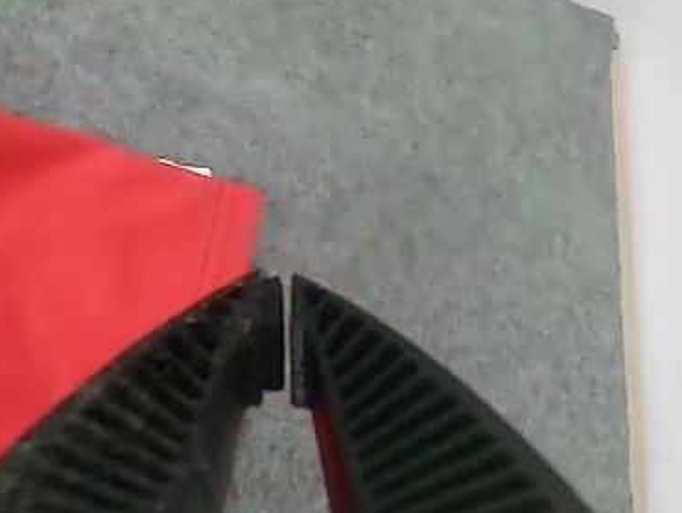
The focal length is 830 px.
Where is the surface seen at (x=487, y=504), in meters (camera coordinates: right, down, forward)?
(0.015, 0.026, 0.090)

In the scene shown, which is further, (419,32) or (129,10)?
(419,32)

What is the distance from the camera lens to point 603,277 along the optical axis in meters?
0.518

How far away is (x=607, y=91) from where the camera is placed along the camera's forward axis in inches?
22.08

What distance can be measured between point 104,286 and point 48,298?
2.0 centimetres

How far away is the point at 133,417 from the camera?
0.100 meters

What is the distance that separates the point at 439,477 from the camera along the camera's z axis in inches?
3.69

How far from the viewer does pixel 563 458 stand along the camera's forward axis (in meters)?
0.468

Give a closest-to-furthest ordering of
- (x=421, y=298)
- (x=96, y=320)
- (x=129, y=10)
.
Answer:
1. (x=96, y=320)
2. (x=129, y=10)
3. (x=421, y=298)

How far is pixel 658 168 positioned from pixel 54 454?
50.7 centimetres

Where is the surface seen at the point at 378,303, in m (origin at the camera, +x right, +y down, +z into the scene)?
(0.019, 0.024, 0.426)

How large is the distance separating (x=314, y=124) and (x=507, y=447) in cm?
34.4

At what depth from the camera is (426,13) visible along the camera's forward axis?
48.7 cm

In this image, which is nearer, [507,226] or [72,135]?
[72,135]

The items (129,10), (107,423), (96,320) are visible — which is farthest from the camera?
(129,10)

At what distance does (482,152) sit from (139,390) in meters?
0.404

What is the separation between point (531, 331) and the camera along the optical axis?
477mm

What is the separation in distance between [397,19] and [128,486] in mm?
418

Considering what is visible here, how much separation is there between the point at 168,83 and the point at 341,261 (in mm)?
120

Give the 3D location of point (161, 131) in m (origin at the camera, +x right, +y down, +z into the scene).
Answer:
(-0.083, -0.057, 0.382)

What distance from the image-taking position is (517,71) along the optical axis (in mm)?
517

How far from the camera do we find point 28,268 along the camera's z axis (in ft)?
1.020

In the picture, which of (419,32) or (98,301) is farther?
(419,32)
